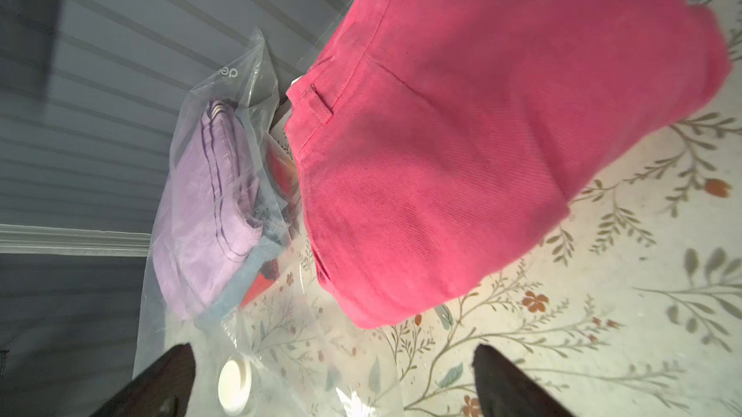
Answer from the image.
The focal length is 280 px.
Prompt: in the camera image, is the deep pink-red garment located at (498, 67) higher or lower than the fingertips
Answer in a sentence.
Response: The deep pink-red garment located at (498, 67) is higher in the camera image.

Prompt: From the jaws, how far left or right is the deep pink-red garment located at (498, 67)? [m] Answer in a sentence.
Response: Centering the tool tip on the deep pink-red garment located at (498, 67) calls for a sideways translation of 0.088 m right.

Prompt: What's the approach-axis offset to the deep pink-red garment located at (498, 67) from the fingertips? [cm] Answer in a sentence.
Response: Only counting the approach direction, the deep pink-red garment located at (498, 67) is forward of the fingertip plane by 11.0 cm.

